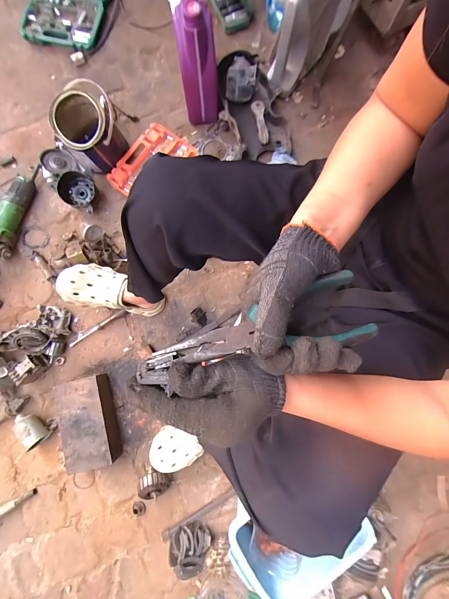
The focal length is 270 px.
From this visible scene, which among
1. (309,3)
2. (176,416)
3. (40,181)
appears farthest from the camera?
(40,181)

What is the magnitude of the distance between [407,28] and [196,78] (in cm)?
67.5

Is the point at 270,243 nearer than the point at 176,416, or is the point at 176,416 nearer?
the point at 176,416

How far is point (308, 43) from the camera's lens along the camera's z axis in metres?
0.755

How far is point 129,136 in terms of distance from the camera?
0.846 meters

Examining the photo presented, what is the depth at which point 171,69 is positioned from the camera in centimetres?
87.7

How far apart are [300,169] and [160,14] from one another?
880 millimetres

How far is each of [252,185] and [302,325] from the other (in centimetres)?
21.2

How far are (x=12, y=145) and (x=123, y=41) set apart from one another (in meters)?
0.470

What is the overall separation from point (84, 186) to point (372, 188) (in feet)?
2.619

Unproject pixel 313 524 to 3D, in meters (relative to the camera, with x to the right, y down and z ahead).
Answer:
(0.092, 0.234, 0.284)

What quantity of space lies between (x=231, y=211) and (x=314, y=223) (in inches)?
5.09

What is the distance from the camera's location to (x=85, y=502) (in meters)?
0.718

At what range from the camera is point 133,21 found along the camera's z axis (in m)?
0.844

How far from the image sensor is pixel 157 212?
0.327m

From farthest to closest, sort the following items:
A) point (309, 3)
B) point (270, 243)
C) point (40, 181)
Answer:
point (40, 181), point (309, 3), point (270, 243)

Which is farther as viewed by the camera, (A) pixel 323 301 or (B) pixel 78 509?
(B) pixel 78 509

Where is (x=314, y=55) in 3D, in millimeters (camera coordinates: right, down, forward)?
(279, -757, 849)

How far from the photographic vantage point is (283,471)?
0.998 feet

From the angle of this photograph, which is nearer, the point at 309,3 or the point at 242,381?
the point at 242,381

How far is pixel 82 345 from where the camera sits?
0.769 m

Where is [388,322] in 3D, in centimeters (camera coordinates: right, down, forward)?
(24.5, 3.5, 41.0)

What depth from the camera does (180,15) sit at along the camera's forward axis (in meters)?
0.622
